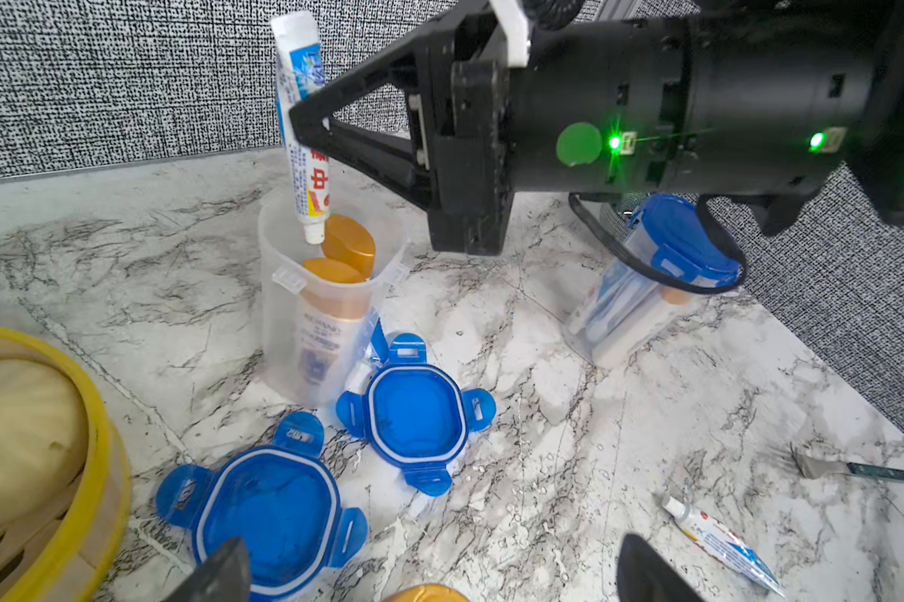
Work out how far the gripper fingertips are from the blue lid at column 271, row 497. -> 216 mm
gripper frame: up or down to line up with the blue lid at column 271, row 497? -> down
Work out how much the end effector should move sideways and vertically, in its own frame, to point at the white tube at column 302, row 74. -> 49 mm to the left, then 85 mm up
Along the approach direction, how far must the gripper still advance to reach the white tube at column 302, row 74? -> 137 mm
